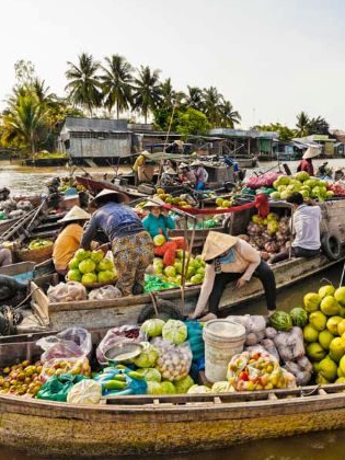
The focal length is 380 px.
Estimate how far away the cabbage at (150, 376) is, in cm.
332.4
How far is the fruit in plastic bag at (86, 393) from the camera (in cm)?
289.1
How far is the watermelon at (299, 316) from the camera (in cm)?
382.1
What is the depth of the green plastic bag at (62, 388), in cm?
302.0
